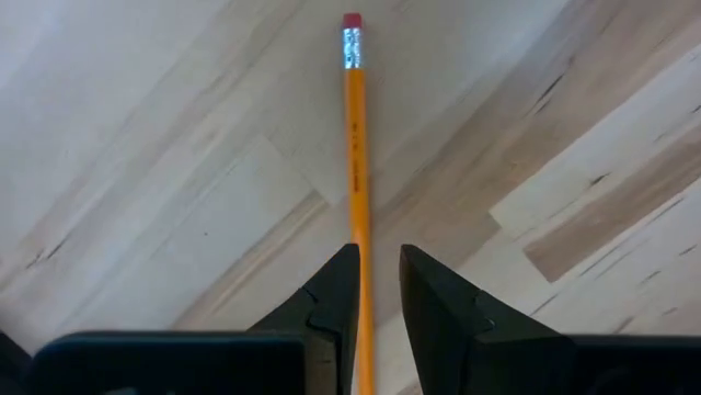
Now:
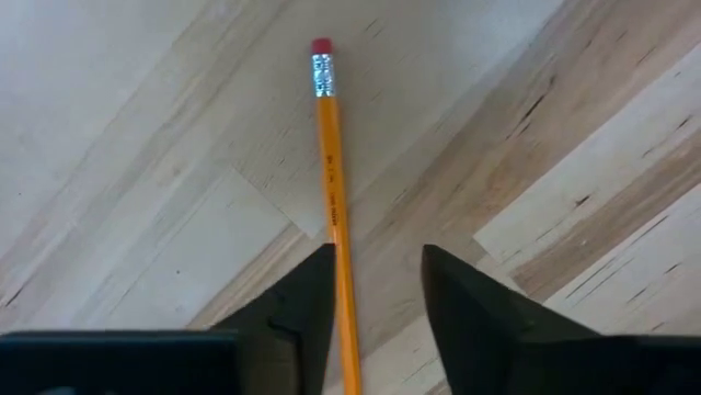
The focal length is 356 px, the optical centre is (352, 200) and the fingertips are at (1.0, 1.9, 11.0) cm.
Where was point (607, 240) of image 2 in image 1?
[620, 221]
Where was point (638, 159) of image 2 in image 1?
[652, 142]
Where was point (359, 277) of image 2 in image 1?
[377, 246]
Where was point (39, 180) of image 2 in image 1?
[84, 141]
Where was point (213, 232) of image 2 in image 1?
[240, 195]
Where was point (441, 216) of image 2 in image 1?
[458, 190]
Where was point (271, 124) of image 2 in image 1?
[301, 94]
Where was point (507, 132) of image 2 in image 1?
[527, 108]
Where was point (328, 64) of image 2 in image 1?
[357, 38]
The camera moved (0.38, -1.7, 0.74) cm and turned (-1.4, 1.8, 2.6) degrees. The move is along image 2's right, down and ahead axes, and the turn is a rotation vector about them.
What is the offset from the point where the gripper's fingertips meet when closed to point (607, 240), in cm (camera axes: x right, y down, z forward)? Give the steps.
Same point in image 1: (620, 221)
Lens distortion: small
Without the rotation = (620, 221) rotated by (1.4, -1.8, -2.6) degrees = (603, 200)
Shift in y = 200 - 240 = -40 px
Pixels from centre = 200 - 200 = 0 px
Depth = (focal length × move down - pixels from centre × move ahead) / shift = (356 × (-1.7) - 0 × 0.74) / (-40) = (-605.2 - 0) / (-40) = -605.2 / (-40) = 15.1 cm
Right of the camera = (x - centre x) × depth / focal length = (607 - 352) × 15.1 / 356 = 10.8 cm
Down from the camera = (y - centre y) × depth / focal length = (240 - 200) × 15.1 / 356 = 1.7 cm
From the fingertips = (right, down, depth) - fingertips = (10.8, 1.7, 15.1) - (1.0, 1.9, 11.0) = (9.8, -0.2, 4.1) cm
Is that point where the fingertips would close? no
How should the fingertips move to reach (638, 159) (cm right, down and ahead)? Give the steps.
Same point in image 1: (652, 142)
Lens distortion: small
Without the rotation = (652, 142) rotated by (1.4, -1.8, -2.6) degrees = (632, 122)
Shift in y = 122 - 159 = -37 px
Pixels from centre = 122 - 200 = -78 px
Depth = (focal length × move down - pixels from centre × move ahead) / shift = (356 × (-1.7) - (-78) × 0.74) / (-37) = (-605.2 - (-57.72)) / (-37) = -547.48 / (-37) = 14.8 cm
Right of the camera = (x - centre x) × depth / focal length = (638 - 352) × 14.8 / 356 = 11.9 cm
Down from the camera = (y - centre y) × depth / focal length = (159 - 200) × 14.8 / 356 = -1.7 cm
From the fingertips = (right, down, depth) - fingertips = (11.9, -1.7, 14.8) - (1.0, 1.9, 11.0) = (10.9, -3.6, 3.8) cm
Is that point where the fingertips would close? no
